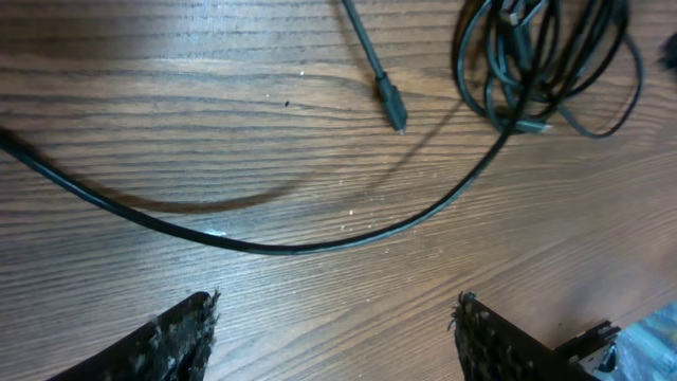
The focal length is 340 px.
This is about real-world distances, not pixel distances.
range the point at x=42, y=326 to the point at x=516, y=15 ... 293 mm
distance the point at x=653, y=251 to the point at x=471, y=232 ... 432 mm
the point at x=42, y=326 camera distance ... 154 mm
